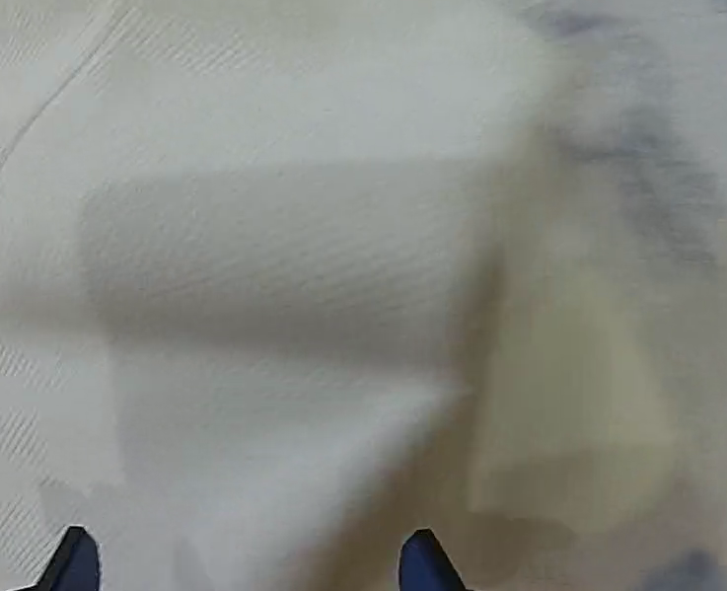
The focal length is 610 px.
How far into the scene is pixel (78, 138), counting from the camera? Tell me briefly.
About 17.9 centimeters from the camera.
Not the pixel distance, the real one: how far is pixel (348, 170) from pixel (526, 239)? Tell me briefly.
Close to 5.1 centimeters.
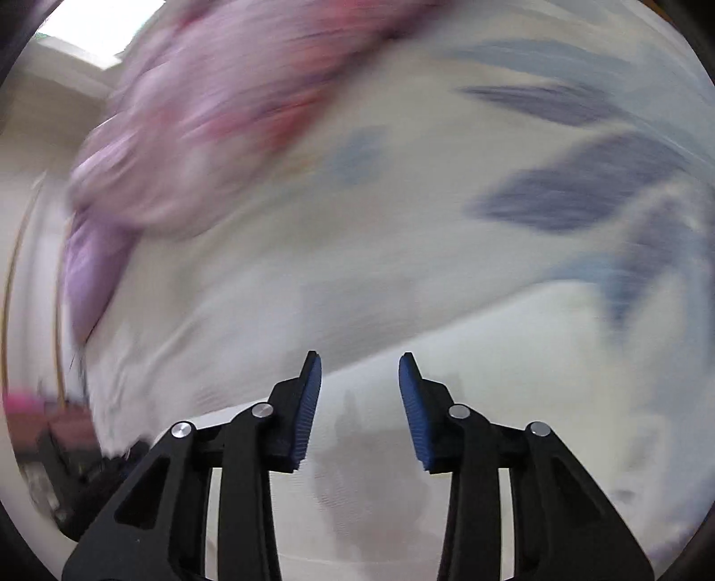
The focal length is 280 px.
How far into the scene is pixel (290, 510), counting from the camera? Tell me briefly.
About 15.4 centimeters from the camera.
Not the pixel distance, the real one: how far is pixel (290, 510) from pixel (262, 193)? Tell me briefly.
Close to 24.2 centimeters.
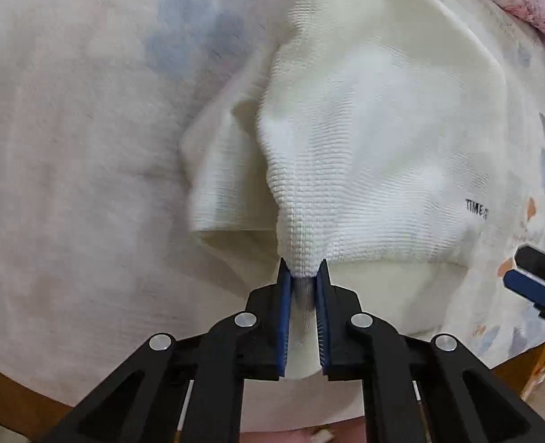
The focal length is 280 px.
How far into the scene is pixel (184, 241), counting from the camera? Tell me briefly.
About 27.3 centimeters from the camera.
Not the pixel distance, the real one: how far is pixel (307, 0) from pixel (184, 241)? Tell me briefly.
Close to 24.6 centimeters.
